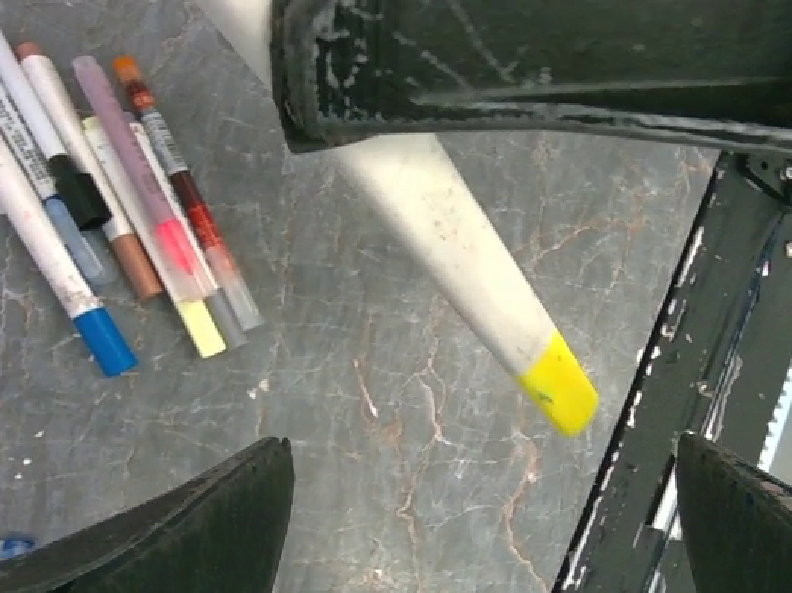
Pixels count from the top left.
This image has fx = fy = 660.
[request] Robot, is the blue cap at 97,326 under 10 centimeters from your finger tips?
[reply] nope
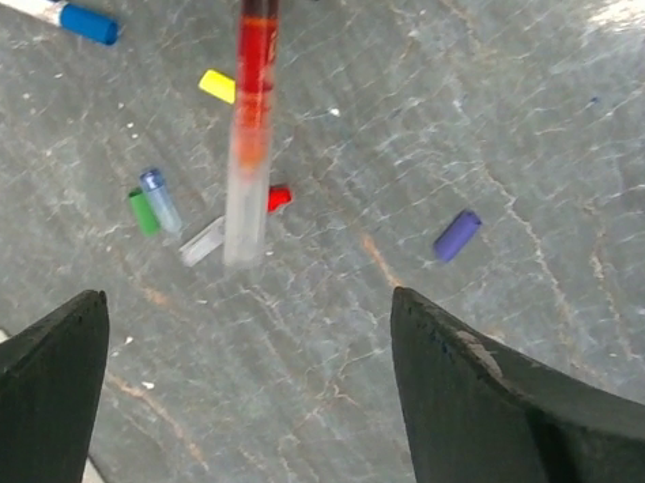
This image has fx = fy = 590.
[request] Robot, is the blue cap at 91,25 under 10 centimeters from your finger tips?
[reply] nope
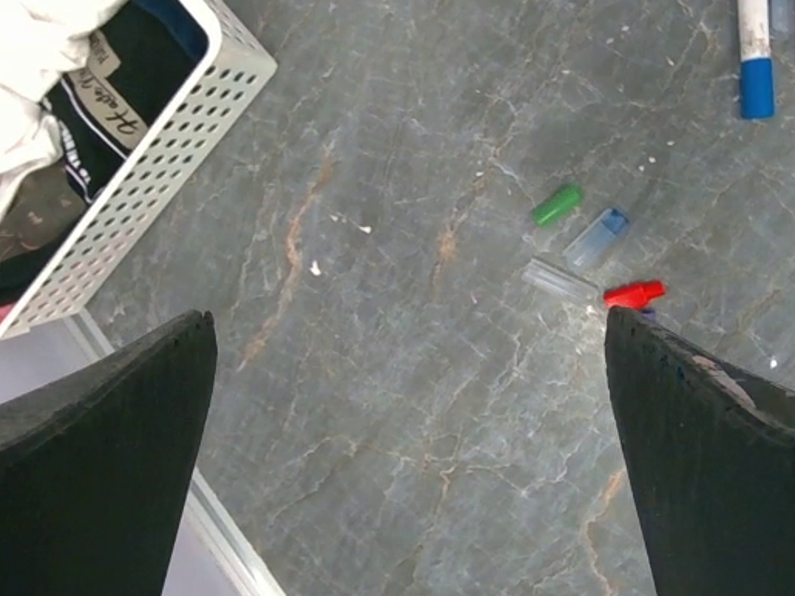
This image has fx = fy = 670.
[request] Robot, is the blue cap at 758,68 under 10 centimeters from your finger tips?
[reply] nope
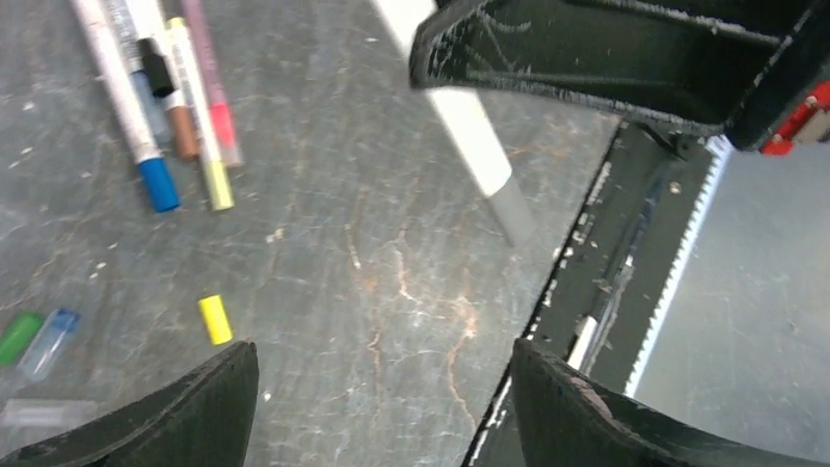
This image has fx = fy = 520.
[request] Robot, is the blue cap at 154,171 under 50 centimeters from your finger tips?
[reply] yep
